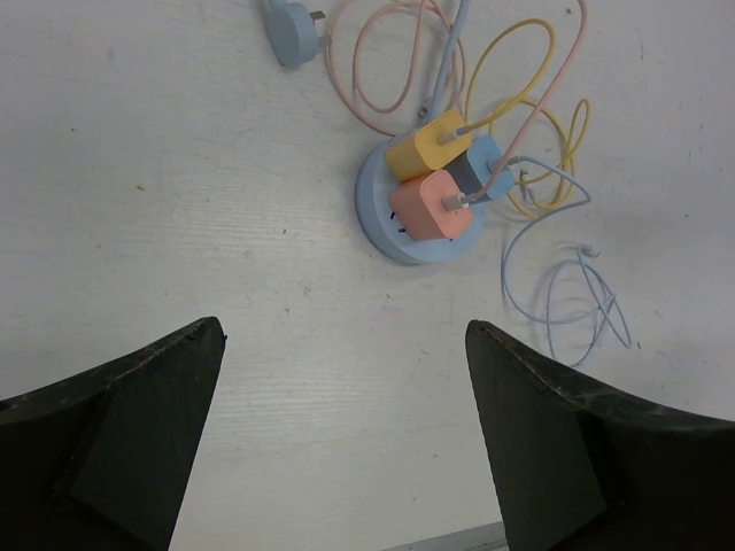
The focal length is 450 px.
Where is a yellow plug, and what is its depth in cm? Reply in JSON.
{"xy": [417, 155], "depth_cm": 28.1}
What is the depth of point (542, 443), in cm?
8.7
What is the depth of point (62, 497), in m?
0.074
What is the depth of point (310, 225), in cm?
32.4
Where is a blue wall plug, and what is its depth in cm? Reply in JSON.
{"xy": [294, 39], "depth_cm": 28.8}
